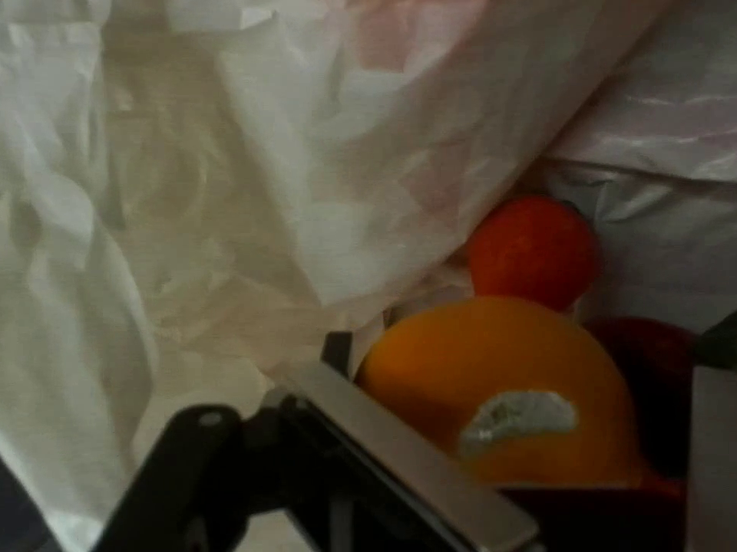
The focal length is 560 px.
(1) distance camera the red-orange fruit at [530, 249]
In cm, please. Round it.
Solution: About 19 cm.
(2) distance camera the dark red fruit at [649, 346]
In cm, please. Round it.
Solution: About 15 cm.
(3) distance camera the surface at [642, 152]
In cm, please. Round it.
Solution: About 18 cm.
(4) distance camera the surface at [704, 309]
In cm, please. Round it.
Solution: About 21 cm.
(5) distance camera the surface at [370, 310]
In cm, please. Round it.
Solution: About 28 cm.
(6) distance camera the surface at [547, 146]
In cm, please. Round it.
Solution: About 19 cm.
